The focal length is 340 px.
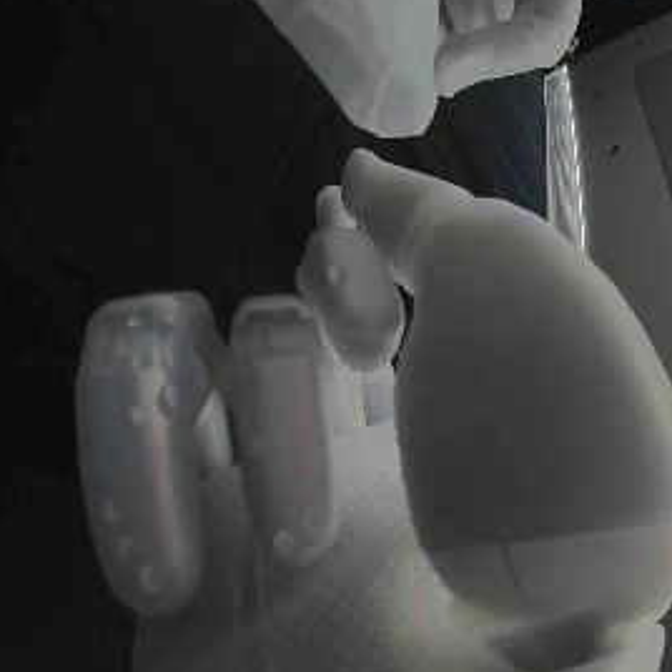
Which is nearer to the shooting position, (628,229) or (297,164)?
(297,164)

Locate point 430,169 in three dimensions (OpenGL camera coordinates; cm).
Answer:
(27.9, 40.9, -94.7)

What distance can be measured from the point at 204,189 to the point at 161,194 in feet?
0.239

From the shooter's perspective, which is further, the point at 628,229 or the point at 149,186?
the point at 628,229

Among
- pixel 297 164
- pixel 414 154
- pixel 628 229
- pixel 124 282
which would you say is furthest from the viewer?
pixel 628 229

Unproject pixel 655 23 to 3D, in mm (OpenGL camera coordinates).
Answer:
(2285, 1829, -1238)

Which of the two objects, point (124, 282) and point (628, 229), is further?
point (628, 229)

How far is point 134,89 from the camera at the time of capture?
446mm

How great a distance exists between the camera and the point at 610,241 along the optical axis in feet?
4.334

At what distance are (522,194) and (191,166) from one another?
1510mm

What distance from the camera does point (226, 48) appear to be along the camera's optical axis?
0.544m

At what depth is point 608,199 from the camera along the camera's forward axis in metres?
1.389

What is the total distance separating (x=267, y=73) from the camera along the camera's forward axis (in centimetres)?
60.2

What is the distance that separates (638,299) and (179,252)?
173.4 cm

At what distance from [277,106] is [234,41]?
0.139m

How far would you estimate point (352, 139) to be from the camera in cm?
73.8

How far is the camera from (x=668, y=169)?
3.565 ft

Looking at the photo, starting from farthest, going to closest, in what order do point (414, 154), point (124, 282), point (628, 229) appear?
point (628, 229)
point (414, 154)
point (124, 282)

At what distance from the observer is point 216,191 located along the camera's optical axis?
0.543m

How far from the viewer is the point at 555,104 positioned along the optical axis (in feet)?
6.146

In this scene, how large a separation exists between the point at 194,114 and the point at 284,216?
8.79 inches

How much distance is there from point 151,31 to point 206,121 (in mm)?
169

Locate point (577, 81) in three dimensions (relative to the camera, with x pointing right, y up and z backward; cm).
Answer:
(181.3, 156.2, -180.4)
